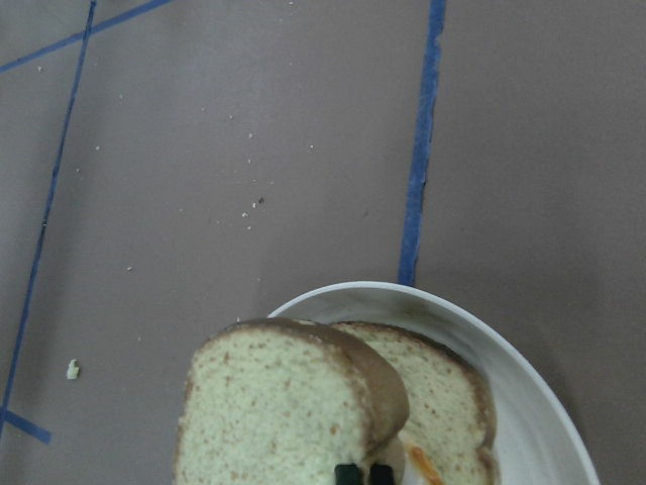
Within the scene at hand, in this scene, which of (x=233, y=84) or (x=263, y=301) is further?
(x=233, y=84)

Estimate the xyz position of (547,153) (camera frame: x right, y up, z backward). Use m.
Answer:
(0.104, 0.041, -0.216)

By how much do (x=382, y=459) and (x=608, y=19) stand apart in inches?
8.40

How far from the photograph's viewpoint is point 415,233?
246mm

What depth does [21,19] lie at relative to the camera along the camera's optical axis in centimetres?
63.7

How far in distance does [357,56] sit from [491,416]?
0.217 meters

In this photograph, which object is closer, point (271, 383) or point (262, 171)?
point (271, 383)

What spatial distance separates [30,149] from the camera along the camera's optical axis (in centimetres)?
53.7

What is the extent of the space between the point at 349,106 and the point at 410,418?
18.3cm

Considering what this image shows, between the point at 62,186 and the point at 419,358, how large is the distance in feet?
1.406

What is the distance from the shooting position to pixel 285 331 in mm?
156

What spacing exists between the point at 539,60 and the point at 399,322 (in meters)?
0.145

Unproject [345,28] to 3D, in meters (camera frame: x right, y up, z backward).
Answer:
(0.015, 0.137, -0.300)

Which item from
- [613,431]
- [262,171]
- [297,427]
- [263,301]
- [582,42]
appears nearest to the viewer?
[297,427]

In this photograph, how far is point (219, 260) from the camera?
326 mm

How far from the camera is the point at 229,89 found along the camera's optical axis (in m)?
0.354

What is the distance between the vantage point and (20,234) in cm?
51.0

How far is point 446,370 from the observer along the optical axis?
7.73 inches

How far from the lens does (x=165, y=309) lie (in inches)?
13.75

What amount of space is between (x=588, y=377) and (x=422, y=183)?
11.9 centimetres

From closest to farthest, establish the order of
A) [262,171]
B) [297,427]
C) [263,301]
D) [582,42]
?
[297,427]
[582,42]
[263,301]
[262,171]

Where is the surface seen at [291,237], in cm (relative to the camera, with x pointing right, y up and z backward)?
(-2.0, 0.2, -29.4)

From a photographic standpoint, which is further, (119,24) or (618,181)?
(119,24)
